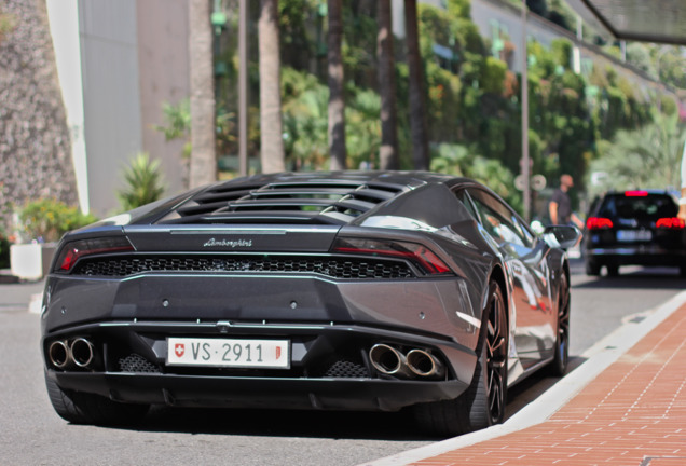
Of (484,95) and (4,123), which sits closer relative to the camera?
(4,123)

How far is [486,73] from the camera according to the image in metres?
70.9

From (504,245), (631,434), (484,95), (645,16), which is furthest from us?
(484,95)

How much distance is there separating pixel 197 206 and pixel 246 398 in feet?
3.84

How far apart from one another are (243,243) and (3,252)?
24.5m

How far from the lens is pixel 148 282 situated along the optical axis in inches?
213

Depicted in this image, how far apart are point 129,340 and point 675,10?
2595cm

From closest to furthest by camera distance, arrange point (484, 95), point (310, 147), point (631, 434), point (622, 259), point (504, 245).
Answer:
point (631, 434)
point (504, 245)
point (622, 259)
point (310, 147)
point (484, 95)

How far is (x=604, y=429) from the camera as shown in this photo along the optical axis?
5.29 m

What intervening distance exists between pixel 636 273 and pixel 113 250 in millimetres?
19834

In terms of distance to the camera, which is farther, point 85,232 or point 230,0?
point 230,0

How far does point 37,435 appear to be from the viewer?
5.94 meters

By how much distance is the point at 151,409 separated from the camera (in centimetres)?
681

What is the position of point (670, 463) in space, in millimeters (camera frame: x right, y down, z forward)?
(1208, 850, 4352)

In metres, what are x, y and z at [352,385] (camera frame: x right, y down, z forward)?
(0.04, 0.69, 5.30)

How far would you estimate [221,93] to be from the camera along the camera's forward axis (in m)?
42.5

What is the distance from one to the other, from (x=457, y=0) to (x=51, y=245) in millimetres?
48391

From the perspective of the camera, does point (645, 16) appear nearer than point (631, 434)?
No

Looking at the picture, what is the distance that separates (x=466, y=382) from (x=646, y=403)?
3.89 feet

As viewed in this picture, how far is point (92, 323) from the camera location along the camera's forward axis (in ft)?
18.0

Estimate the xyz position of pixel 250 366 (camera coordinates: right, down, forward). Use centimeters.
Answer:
(-42, 60, 532)

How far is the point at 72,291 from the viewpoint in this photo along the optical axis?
5.57m

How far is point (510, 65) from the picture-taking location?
79.2 meters
